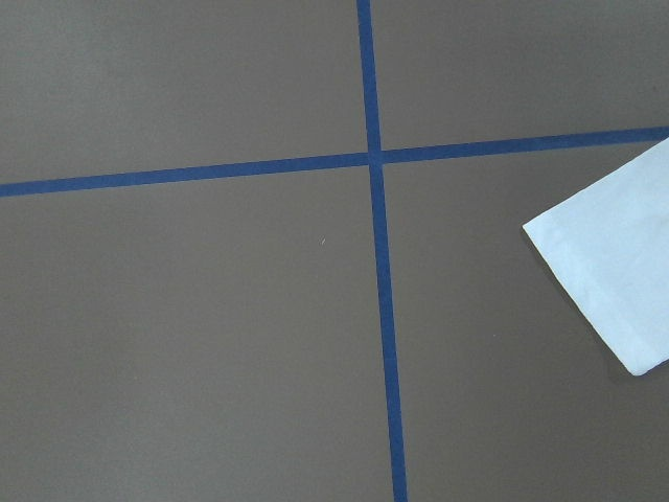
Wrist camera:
Prompt: How far away from the viewer does the spot at x=255, y=484 sit? Roughly is fine. Use a full sentence.
Response: The range from the camera to the spot at x=255, y=484 is 0.36 metres.

Prompt: What is the true 3D distance from the spot at x=277, y=373 to the spot at x=255, y=484? Roughly is fine. Use a full sentence.
Response: The direct distance between the spot at x=277, y=373 and the spot at x=255, y=484 works out to 0.08 metres.

Prompt: Please tell me the depth of the spot at x=277, y=373 as seen from the camera. Roughly is fine. Use a full sentence.
Response: Measured from the camera, the spot at x=277, y=373 is 0.36 metres away.

Prompt: What's the distance to the spot at x=329, y=74 from the camera position? Roughly is fine. Use a full sentence.
Response: The spot at x=329, y=74 lies at roughly 0.37 metres from the camera.

Prompt: So how far away from us is the spot at x=362, y=174 in this picture? Roughly is fine. Use a full sentence.
Response: The image puts the spot at x=362, y=174 at a depth of 0.36 metres.

Prompt: depth of the spot at x=111, y=141
Roughly is fine. Use a full sentence.
Response: The range from the camera to the spot at x=111, y=141 is 0.38 metres.

Prompt: From the camera, how far is the spot at x=283, y=441? Roughly is fine. Use a full sentence.
Response: The image puts the spot at x=283, y=441 at a depth of 0.36 metres.

